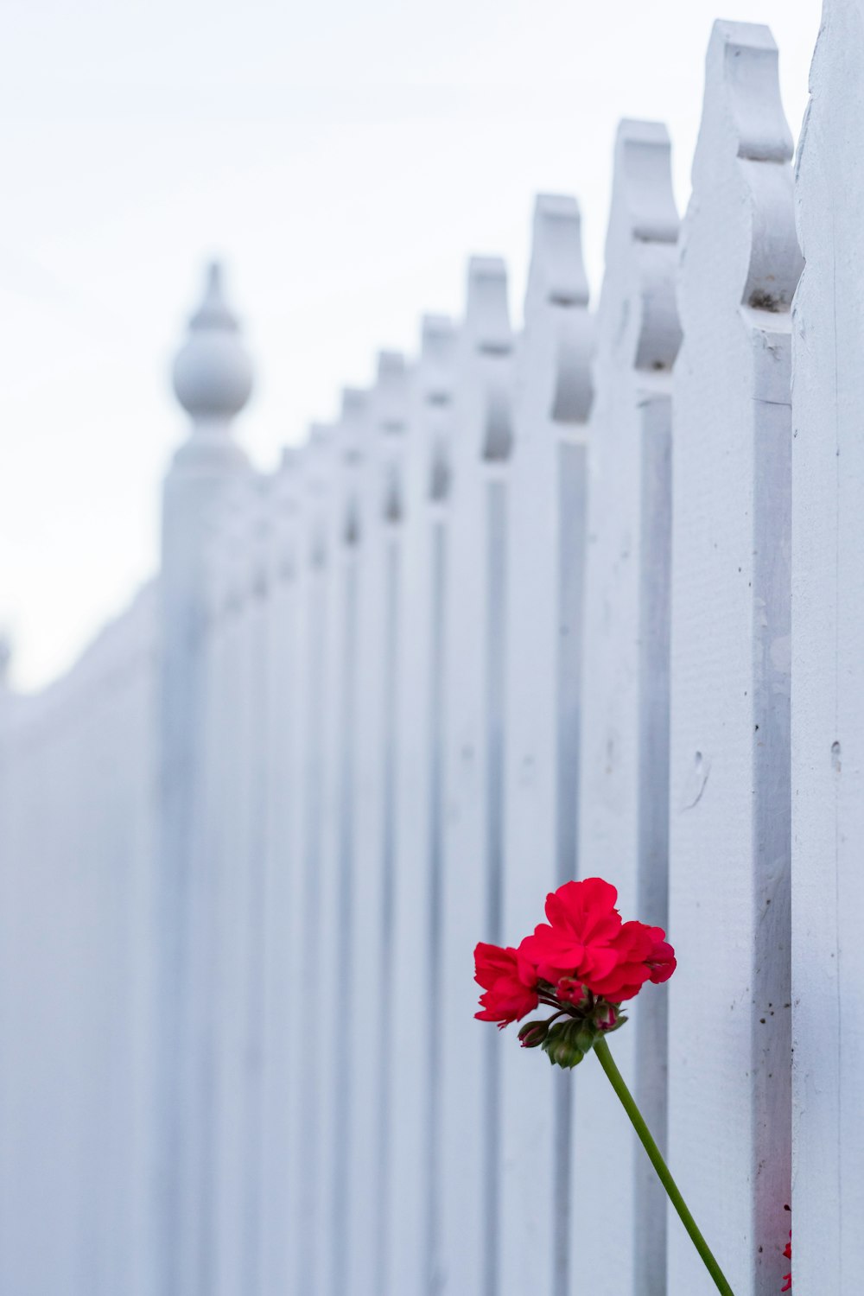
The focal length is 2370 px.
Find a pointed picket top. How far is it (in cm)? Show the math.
Position in the image: (741, 178)
Opposite edges: (741, 22), (744, 305)
Size in pixels = √((744 − 741)² + (305 − 22)²) = 283 px
Actual size ≈ 11.6 cm
Distance = focal length × actual size / size in pixels = 2370 × 11.6 / 283 = 97.1 cm
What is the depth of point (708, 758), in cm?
96.3
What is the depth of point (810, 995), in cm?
85.7
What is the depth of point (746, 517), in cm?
94.1
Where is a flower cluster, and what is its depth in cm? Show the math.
Position in the image: (573, 971)
Opposite edges: (482, 1020), (658, 927)
Size in pixels = √((658 − 482)² + (1020 − 927)²) = 199 px
Actual size ≈ 6.8 cm
Distance = focal length × actual size / size in pixels = 2370 × 6.8 / 199 = 81.0 cm
